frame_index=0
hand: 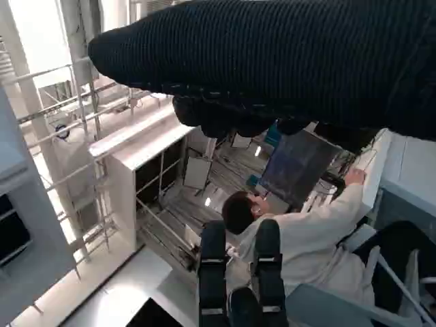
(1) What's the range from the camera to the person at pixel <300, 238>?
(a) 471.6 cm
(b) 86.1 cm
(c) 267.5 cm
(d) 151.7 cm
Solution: (b)
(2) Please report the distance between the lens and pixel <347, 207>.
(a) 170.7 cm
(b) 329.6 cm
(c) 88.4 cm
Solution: (c)
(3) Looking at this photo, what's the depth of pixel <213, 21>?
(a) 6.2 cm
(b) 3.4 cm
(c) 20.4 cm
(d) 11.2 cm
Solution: (a)
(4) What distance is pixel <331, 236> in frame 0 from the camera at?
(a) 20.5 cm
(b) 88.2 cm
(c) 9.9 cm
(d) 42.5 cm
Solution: (b)
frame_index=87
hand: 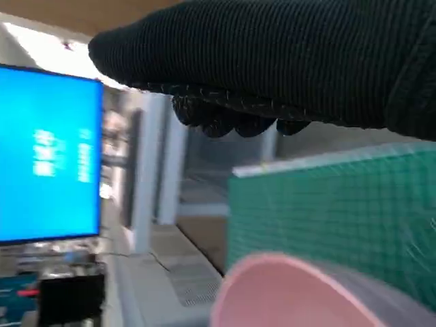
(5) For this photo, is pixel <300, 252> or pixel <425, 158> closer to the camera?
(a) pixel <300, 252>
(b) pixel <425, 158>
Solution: (b)
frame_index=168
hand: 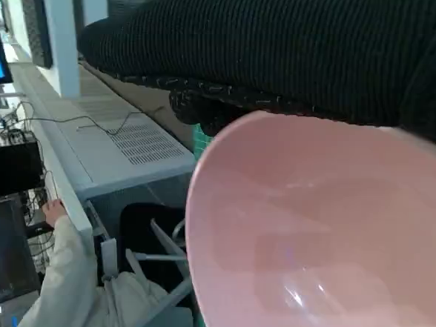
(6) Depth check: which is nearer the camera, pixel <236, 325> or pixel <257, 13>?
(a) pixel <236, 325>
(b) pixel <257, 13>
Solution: (b)
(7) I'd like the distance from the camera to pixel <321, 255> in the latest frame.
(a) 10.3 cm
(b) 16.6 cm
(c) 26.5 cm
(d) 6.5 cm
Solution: (b)
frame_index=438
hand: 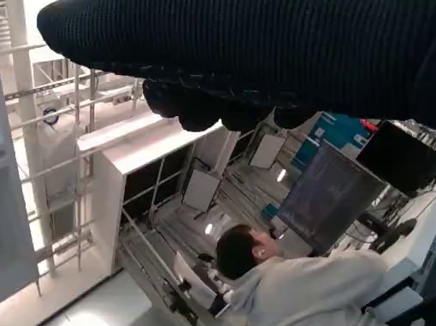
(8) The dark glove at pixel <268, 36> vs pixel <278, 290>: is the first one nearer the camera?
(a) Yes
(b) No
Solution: (a)
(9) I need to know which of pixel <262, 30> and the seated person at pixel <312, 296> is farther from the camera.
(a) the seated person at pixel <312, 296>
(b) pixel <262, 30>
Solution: (a)
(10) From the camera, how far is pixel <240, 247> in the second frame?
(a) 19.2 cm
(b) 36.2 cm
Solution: (b)
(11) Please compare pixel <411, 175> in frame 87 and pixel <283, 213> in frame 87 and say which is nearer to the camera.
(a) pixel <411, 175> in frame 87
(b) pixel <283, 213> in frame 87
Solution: (a)
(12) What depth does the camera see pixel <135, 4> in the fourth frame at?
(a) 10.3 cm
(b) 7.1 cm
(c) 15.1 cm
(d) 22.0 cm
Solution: (b)
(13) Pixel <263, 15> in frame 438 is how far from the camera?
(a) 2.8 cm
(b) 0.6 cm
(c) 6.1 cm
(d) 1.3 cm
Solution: (c)
